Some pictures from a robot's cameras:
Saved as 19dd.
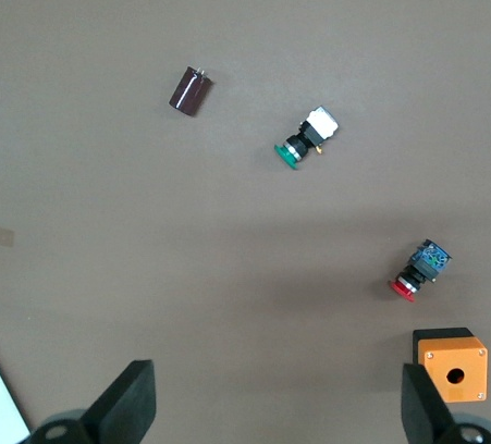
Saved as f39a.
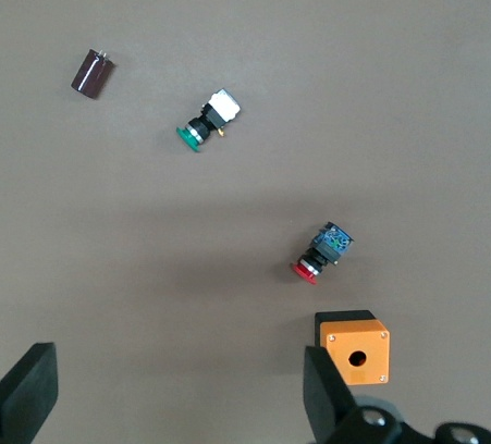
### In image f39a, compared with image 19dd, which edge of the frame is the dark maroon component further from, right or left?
right

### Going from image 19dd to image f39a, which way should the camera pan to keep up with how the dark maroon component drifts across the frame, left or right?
left

